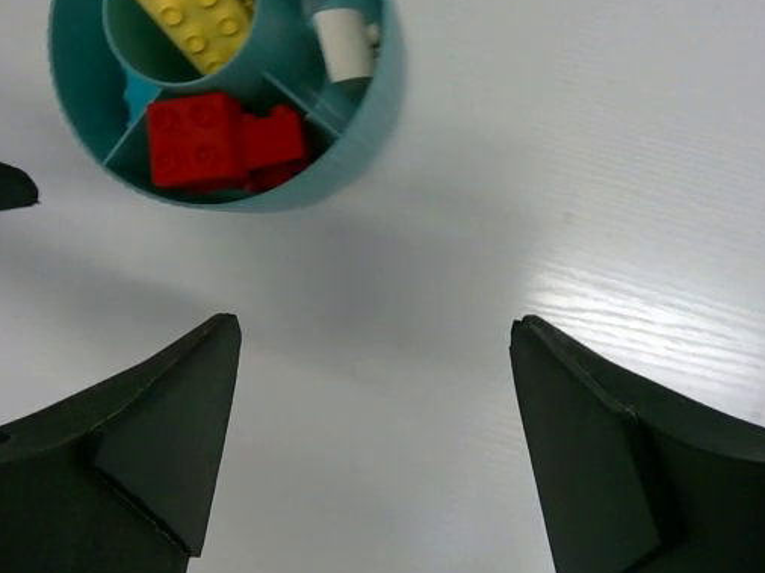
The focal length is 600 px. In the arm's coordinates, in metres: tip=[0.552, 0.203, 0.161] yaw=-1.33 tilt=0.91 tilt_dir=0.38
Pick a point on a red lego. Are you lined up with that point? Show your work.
Red lego: pixel (194, 132)
Spot straight below the gripper: (433, 292)
Gap right in the picture ≈ -0.082 m
Gap up in the picture ≈ 0.066 m
Picture right, in the arm's axes = (cos(yaw), sin(yaw)) = (cos(-1.33), sin(-1.33)) = (0.238, -0.971)
Picture up, in the arm's axes = (-sin(yaw), cos(yaw)) = (0.971, 0.238)
Move = gap right × picture right + gap up × picture up = -0.082 × (0.238, -0.971) + 0.066 × (0.971, 0.238) = (0.045, 0.095) m
New position = tip + move = (0.552, 0.203) + (0.045, 0.095) = (0.597, 0.298) m
Length of the move = √(0.045² + 0.095²) = 0.105 m
Lined up (within 0.02 m)? 0.105 ≥ 0.02, so no
